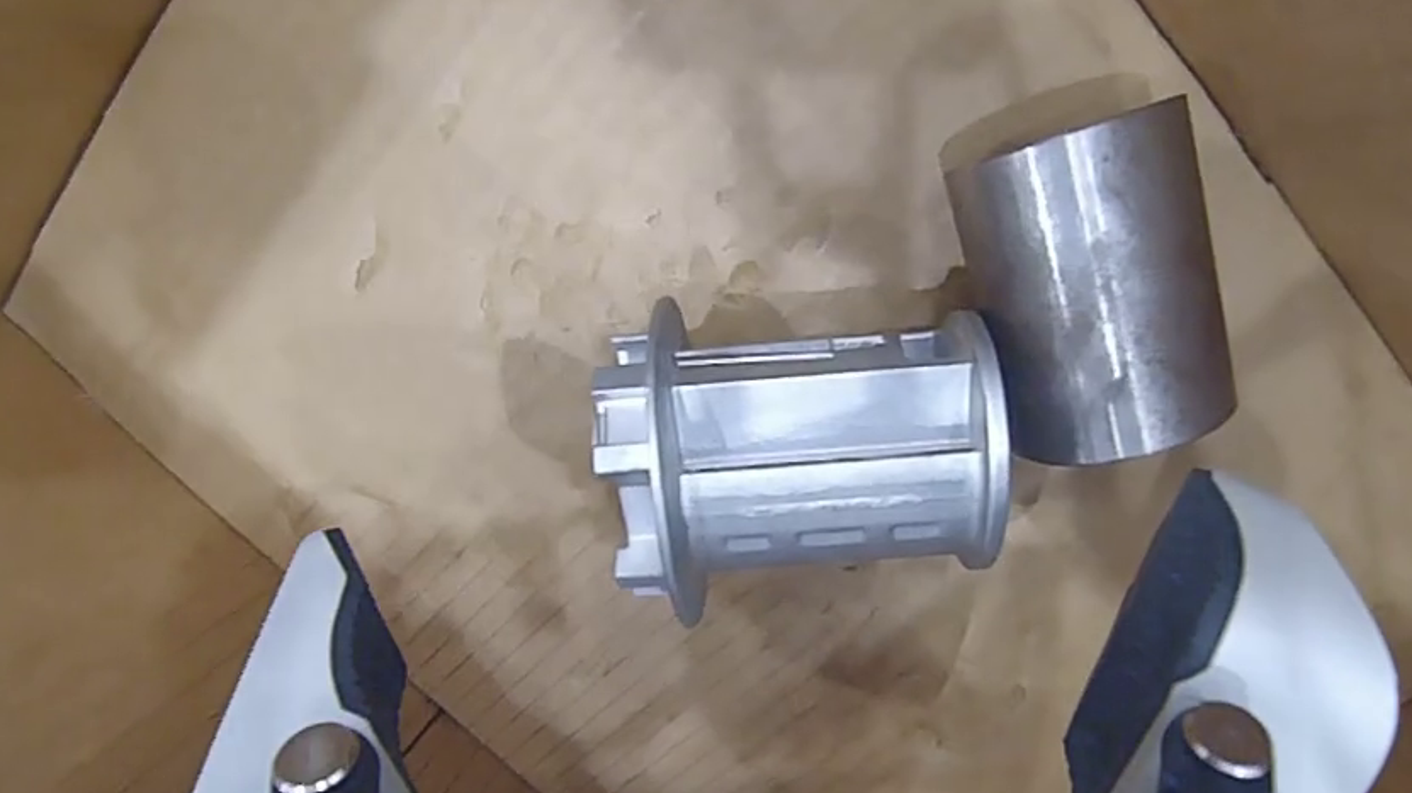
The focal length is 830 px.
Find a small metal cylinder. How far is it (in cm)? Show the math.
Pixel: (1083, 233)
Endpoints: (1063, 132), (1140, 456)
Apparent size = sqrt((1140 - 1063)^2 + (456 - 132)^2) = 333 px
Real size: about 5.5 cm
Depth = focal length * real size / apparent size = 830 * 5.5 / 333 = 13.7 cm
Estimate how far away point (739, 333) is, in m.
0.172
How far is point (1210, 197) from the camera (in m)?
0.152
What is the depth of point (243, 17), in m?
0.161
